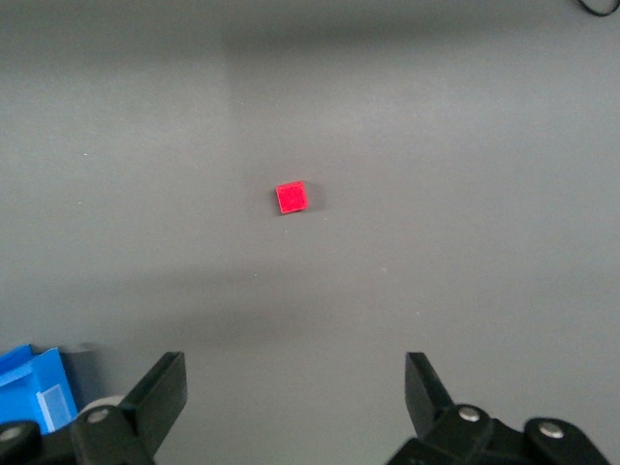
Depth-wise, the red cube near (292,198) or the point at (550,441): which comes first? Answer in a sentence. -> Between the red cube near (292,198) and the point at (550,441), the one that comes first in depth is the point at (550,441).
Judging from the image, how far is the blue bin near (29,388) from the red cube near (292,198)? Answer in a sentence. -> Measured point to point, the blue bin near (29,388) and the red cube near (292,198) are 45.4 cm apart.
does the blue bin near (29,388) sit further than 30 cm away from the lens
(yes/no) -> Yes
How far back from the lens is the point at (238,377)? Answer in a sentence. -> The point at (238,377) lies at roughly 58.9 cm from the camera.
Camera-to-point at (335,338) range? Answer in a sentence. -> From where the picture was taken, the point at (335,338) is about 57.7 cm away.
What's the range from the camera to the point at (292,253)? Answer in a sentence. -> The distance from the camera to the point at (292,253) is 55.3 cm.
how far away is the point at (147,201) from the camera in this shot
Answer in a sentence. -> The distance between the camera and the point at (147,201) comes out to 53.9 cm.
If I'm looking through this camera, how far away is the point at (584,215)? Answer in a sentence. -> The point at (584,215) sits 54.2 cm from the camera.
